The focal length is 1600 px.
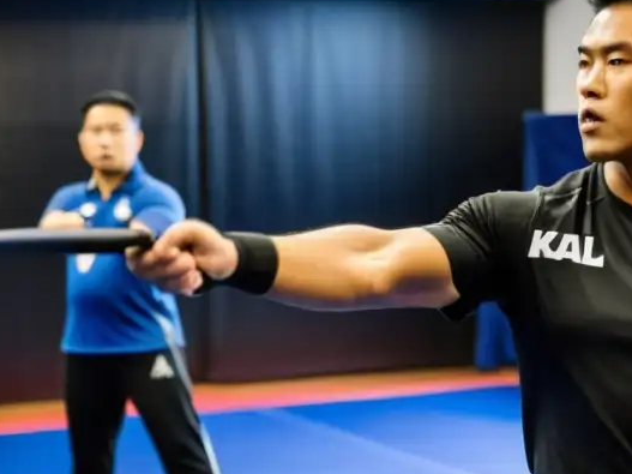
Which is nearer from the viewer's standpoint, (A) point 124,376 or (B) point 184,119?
(A) point 124,376

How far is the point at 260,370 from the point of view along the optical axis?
10.9 metres

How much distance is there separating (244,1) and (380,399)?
277 centimetres

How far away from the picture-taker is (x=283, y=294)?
9.38ft

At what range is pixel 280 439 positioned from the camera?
8.71 m

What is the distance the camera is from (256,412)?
31.6 ft

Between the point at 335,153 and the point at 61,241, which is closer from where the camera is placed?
the point at 61,241

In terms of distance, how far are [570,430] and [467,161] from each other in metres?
8.32

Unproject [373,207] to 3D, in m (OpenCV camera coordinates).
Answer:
(0.40, -0.21, 11.06)

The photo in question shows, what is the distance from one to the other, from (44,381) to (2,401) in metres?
0.28

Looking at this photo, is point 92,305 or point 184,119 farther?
point 184,119

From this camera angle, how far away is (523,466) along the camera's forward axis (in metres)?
7.97

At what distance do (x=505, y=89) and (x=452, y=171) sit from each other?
0.70 meters

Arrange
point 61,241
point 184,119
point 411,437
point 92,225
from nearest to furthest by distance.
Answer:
point 61,241, point 92,225, point 411,437, point 184,119

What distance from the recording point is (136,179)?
20.2 feet

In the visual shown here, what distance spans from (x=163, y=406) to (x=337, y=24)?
529 centimetres

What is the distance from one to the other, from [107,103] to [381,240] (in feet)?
10.5

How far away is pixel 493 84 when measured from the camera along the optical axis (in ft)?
37.1

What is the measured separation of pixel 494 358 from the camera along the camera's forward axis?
11.1 metres

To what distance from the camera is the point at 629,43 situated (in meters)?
3.18

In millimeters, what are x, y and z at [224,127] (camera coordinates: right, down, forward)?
(-597, -718, 10654)

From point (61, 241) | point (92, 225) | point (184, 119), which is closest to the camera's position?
point (61, 241)

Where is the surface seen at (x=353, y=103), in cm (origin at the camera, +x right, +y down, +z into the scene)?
(25, -90, 1093)
